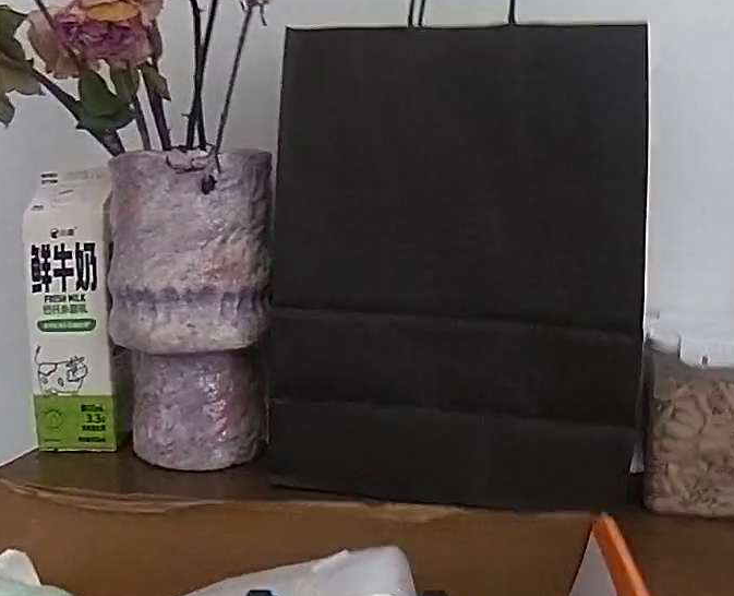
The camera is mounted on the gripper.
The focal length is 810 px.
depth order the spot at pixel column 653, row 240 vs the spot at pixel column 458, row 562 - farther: the spot at pixel column 653, row 240
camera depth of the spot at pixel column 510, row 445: 529 millimeters
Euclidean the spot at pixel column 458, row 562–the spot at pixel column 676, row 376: 239 millimeters
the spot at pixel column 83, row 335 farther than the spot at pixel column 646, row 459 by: 104 millimeters
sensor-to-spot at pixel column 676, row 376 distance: 502 millimeters
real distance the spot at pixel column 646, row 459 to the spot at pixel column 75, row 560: 370 millimeters
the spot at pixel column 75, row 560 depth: 368 millimeters
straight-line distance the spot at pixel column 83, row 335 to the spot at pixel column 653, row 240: 455 millimeters
